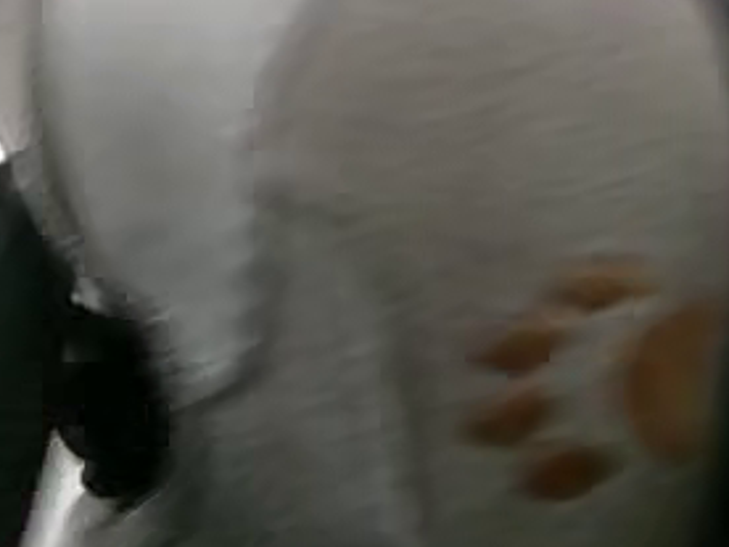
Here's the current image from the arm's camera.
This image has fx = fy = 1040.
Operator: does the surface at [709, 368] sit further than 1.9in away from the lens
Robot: yep
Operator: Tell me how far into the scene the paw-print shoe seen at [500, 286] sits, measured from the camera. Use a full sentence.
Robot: From the lens, the paw-print shoe seen at [500, 286] is about 7.3cm away.
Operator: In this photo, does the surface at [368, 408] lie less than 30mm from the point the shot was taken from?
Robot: nope
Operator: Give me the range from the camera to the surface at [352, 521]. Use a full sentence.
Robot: Looking through the camera, the surface at [352, 521] is about 7.4cm away.
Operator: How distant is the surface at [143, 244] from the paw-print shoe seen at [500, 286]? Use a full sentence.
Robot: Measured in 3D, the distance from the paw-print shoe seen at [500, 286] to the surface at [143, 244] is 2.7cm.
